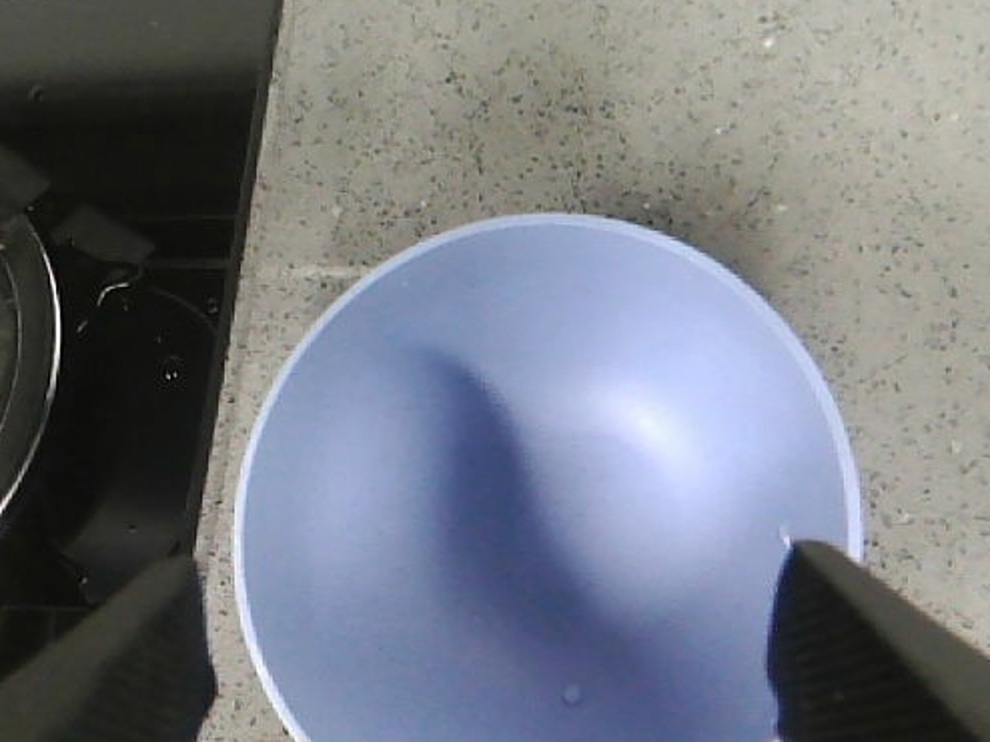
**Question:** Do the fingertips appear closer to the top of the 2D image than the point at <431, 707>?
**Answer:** Yes.

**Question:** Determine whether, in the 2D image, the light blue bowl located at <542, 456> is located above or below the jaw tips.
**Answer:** The light blue bowl located at <542, 456> appears above the jaw tips in the 2D image.

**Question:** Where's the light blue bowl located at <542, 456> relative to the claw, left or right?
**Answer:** I'm going with right.

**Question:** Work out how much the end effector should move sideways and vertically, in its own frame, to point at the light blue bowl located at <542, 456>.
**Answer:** It's 1.5 cm to the right and 6.5 cm down in the gripper's frame.

